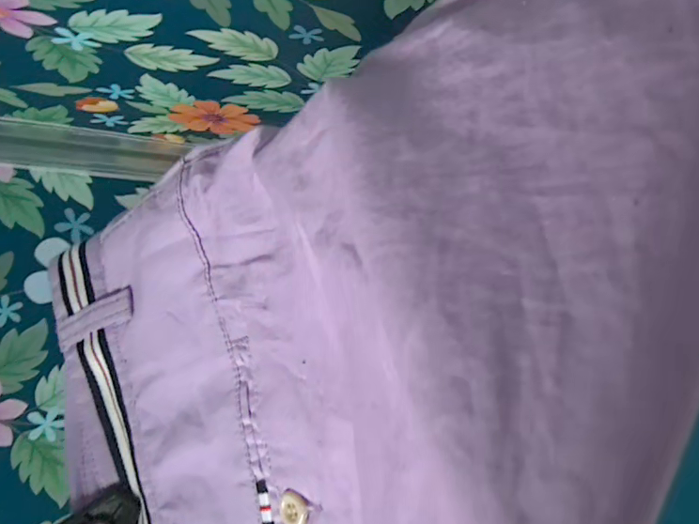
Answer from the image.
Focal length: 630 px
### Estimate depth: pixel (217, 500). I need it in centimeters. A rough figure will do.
Somewhere near 31 cm.

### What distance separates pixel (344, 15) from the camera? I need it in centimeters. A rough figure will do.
Somewhere near 56 cm.

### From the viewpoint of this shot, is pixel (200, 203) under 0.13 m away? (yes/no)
no

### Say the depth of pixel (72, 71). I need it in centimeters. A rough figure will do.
It's 67 cm away.

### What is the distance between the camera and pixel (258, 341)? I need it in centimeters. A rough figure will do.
About 29 cm.

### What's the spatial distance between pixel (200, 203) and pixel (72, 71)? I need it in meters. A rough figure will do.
I'd say 0.42 m.

